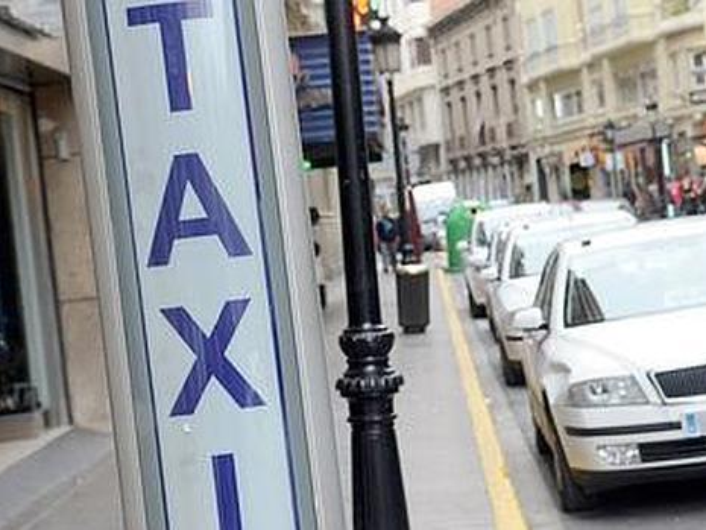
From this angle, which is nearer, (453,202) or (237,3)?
(237,3)

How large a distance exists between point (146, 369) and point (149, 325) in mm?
102

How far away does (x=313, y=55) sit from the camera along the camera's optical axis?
859 inches

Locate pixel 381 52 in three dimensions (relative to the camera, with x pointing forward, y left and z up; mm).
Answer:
(21986, -402, 2960)

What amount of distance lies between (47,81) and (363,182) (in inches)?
336

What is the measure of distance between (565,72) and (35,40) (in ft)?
218

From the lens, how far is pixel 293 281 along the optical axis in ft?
12.1

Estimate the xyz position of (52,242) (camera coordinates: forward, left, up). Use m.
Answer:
(13.66, 2.60, 0.20)

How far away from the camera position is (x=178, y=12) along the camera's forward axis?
3.61 meters

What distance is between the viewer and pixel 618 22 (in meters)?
67.0

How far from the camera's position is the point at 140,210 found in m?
3.63

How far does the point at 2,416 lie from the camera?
1303 centimetres

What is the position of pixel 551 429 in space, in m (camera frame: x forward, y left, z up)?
(9.15, -1.15, -0.95)

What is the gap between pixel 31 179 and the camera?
13530mm

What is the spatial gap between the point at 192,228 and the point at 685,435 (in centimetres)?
511

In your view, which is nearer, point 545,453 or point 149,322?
point 149,322

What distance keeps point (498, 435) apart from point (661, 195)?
38.3 m

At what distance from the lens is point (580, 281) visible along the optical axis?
395 inches

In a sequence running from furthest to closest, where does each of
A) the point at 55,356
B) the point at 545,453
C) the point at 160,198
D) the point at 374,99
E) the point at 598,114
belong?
the point at 598,114 → the point at 374,99 → the point at 55,356 → the point at 545,453 → the point at 160,198

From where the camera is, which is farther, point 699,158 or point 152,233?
point 699,158

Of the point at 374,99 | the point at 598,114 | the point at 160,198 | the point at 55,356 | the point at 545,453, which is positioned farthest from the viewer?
the point at 598,114

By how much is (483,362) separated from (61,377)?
5786mm

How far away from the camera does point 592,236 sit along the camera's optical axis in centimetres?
1121
